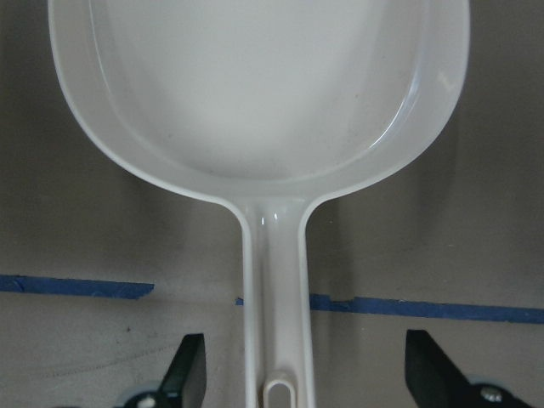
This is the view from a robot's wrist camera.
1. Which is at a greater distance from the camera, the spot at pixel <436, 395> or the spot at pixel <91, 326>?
the spot at pixel <91, 326>
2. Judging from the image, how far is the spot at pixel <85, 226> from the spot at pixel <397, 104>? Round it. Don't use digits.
eight inches
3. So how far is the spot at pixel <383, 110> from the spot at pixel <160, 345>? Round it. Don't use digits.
eight inches
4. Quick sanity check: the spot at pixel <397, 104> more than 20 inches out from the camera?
no
